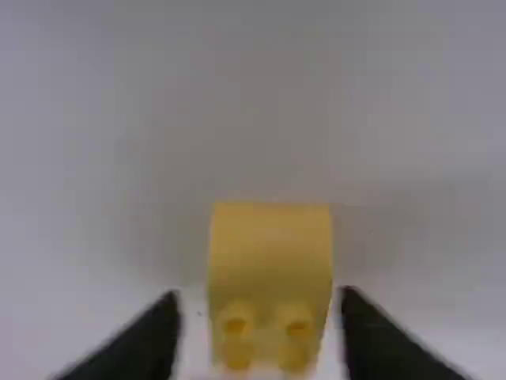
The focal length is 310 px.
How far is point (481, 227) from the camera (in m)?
0.095
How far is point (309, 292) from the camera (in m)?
0.076
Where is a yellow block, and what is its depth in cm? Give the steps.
Pixel: (269, 270)
Endpoints: (207, 290), (332, 290)
Size in pixels = 332 - 207 = 125 px
Actual size ≈ 3.1 cm
Depth = focal length × actual size / size in pixels = 310 × 3.1 / 125 = 7.7 cm
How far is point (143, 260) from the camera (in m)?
0.104
